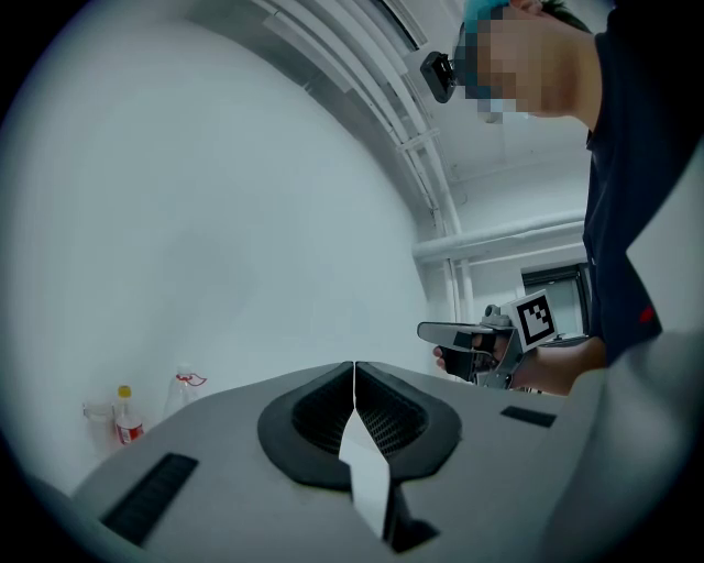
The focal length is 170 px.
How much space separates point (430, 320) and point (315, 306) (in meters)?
1.780

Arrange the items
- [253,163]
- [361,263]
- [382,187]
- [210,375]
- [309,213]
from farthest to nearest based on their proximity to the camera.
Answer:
[382,187]
[361,263]
[309,213]
[253,163]
[210,375]

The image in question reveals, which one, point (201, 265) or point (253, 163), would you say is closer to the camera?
point (201, 265)

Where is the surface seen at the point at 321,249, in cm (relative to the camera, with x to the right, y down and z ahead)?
(-13.8, -13.8, 72.1)

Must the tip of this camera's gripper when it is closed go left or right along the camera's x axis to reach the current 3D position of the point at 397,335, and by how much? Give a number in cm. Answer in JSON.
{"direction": "right", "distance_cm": 33.0}

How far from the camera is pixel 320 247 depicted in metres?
0.719

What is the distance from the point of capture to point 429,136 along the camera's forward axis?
1.159 meters

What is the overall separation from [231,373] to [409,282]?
5.027 ft

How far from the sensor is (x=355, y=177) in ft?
3.551

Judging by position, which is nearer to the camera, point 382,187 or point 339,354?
point 339,354

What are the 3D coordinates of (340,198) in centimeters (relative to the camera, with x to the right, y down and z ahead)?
(-7.2, -47.0, 89.7)

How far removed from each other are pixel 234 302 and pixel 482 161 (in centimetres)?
322.3

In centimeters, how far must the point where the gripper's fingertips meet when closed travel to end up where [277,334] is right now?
48.2

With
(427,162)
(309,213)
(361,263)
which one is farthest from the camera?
(427,162)

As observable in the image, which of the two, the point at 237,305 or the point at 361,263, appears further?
the point at 361,263

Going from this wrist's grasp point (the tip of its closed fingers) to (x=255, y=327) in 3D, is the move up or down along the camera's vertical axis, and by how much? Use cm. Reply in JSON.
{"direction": "down", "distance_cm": 8.8}

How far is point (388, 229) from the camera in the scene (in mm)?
1378

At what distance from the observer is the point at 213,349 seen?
341 millimetres

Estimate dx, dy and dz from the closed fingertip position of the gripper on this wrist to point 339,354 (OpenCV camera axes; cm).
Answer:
(-6.9, 28.0, 59.2)

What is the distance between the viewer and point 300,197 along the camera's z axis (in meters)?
0.664

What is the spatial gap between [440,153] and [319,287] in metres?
2.250

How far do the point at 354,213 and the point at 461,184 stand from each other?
82.69 inches

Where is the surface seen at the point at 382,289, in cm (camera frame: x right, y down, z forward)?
(19.7, 6.5, 110.4)

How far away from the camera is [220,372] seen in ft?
1.114

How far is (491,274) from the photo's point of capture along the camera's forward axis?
163.6 centimetres

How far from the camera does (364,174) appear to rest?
1208 millimetres

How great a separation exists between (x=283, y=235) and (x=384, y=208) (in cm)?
109.0
